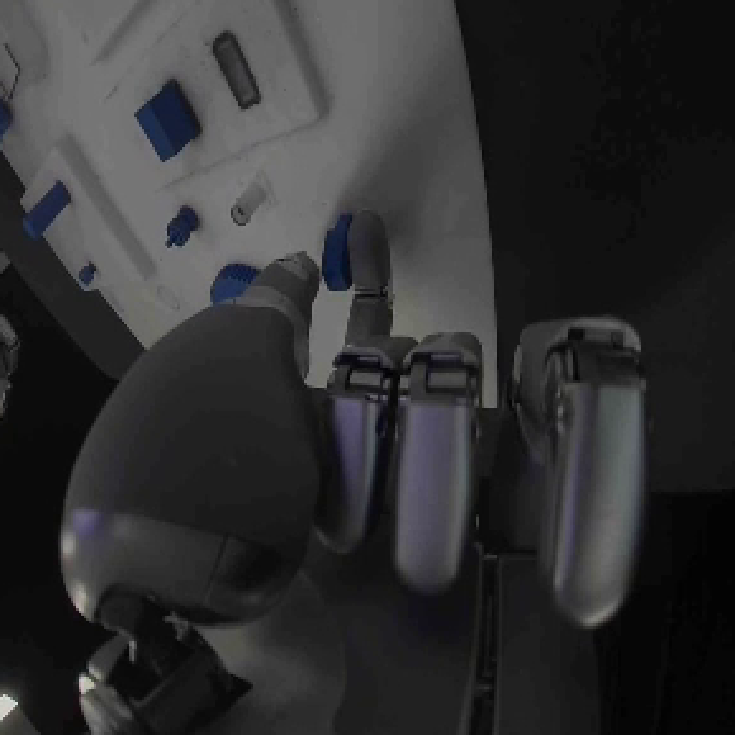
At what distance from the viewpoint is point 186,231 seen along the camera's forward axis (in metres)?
0.169

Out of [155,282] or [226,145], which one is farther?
[155,282]

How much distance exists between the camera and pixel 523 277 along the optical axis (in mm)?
148

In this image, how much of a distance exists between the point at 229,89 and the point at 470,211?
10.2 centimetres

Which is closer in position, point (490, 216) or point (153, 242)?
point (490, 216)

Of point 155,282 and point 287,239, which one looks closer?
point 287,239

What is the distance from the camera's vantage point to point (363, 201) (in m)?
0.138

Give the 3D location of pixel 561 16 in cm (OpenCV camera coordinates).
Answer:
(6.4, -7.9, 7.3)

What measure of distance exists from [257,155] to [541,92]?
4.58 inches

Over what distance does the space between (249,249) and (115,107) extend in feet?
0.318

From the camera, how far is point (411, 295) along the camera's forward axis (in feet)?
0.555

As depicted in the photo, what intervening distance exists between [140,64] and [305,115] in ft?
0.261

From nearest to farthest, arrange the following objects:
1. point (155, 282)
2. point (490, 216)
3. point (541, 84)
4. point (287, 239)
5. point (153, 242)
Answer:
point (541, 84) → point (490, 216) → point (287, 239) → point (153, 242) → point (155, 282)

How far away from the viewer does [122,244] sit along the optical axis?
0.197m

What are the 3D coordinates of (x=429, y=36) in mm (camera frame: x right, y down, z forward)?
(23, -80, 86)

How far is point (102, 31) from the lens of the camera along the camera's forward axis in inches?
3.48

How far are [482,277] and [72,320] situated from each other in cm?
63.8

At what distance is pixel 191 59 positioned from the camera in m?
0.096

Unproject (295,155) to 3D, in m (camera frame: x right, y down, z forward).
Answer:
(-0.029, -0.071, 0.130)

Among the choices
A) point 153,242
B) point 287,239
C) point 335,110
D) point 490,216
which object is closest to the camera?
point 335,110

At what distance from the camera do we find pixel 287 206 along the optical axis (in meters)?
0.151

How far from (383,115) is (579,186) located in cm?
7.7

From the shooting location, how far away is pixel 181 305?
0.251 metres
